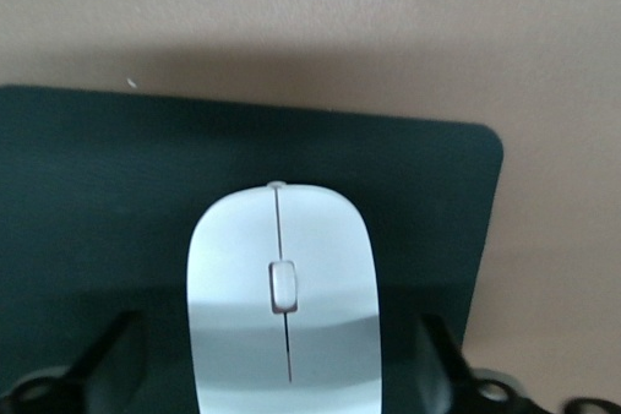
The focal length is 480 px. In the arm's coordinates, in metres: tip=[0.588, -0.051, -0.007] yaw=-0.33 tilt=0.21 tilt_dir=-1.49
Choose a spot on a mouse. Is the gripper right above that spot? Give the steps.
Mouse: at (283, 319)
Spot straight below the gripper: (281, 325)
Error right in the image ~ 0.001 m
Error up in the image ~ 0.016 m
Image right, in the arm's axes = (cos(yaw), sin(yaw)) = (cos(-0.33), sin(-0.33)) = (0.946, -0.324)
Image up, in the arm's axes = (-sin(yaw), cos(yaw)) = (0.324, 0.946)
Move = error right * image right + error up * image up = 0.001 * (0.946, -0.324) + 0.016 * (0.324, 0.946) = (0.006, 0.015) m
Goal = tip + move = (0.588, -0.051) + (0.006, 0.015) = (0.594, -0.036) m
Length of the move = sqrt(0.006**2 + 0.015**2) = 0.016 m
Lined up (within 0.02 m)? 0.016 < 0.02, so yes
